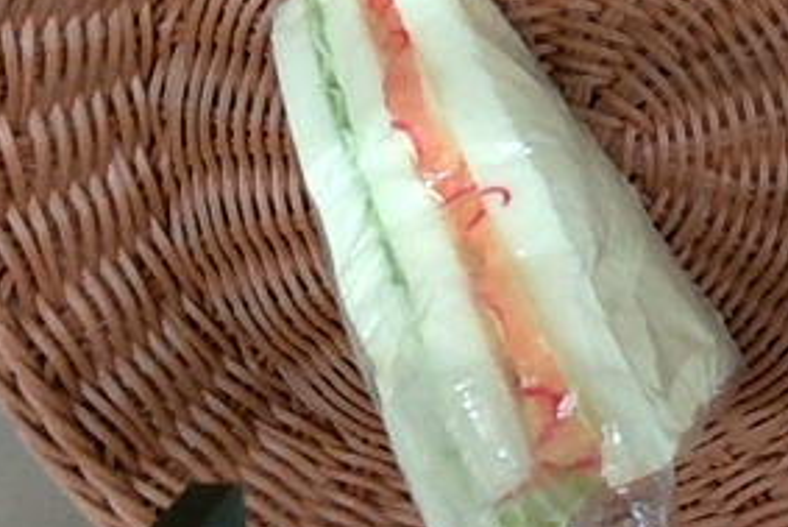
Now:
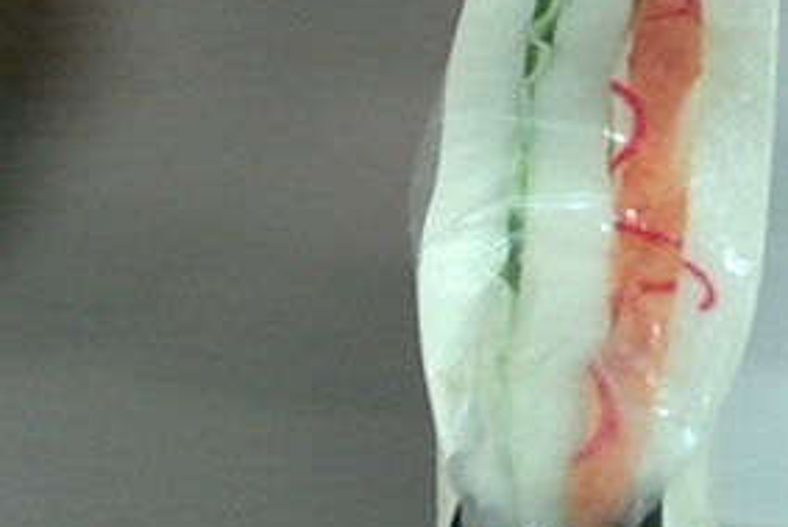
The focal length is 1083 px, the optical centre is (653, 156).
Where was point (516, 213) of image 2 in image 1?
moved
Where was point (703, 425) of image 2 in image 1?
moved
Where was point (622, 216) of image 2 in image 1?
moved
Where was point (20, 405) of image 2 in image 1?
out of view
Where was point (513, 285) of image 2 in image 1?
moved
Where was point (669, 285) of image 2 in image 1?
moved
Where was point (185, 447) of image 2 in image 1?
out of view
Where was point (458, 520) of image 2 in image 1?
on the gripper
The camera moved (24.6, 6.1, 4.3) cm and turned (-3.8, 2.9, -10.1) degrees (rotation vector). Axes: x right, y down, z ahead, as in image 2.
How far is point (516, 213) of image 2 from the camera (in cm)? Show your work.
Same point in image 1: it moved, so can't triangulate
Depth ≈ 15.0 cm
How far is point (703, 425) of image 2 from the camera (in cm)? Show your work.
Same point in image 1: it moved, so can't triangulate
Depth ≈ 14.0 cm
